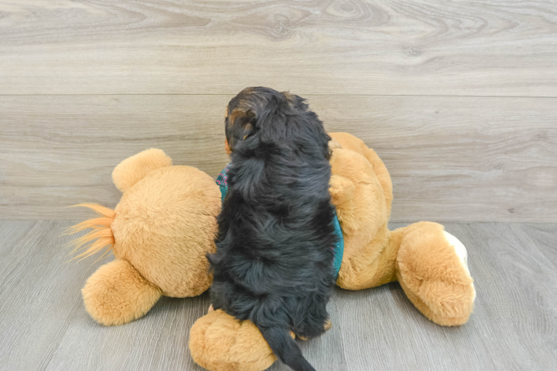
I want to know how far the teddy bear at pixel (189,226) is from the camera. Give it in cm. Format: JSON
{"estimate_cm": 69.1}
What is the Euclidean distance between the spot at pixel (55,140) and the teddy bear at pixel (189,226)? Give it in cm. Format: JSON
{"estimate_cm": 38.0}
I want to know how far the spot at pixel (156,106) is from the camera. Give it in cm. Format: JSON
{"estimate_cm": 85.8}
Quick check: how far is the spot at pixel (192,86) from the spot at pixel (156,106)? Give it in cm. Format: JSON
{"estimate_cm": 7.6}
